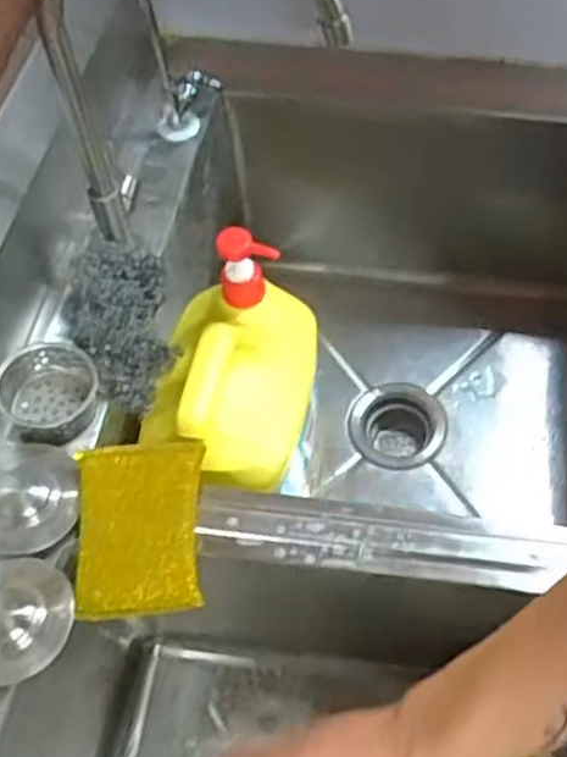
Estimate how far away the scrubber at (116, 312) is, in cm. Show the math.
Edges: (116, 241), (126, 414)
Physical size ≈ 14.2 cm
Apparent size = √((126 − 116)² + (414 − 241)²) = 173 px
Focal length ≈ 830 px
Depth = focal length × physical size ÷ apparent size = 830 × 14.2 ÷ 173 = 68.1 cm
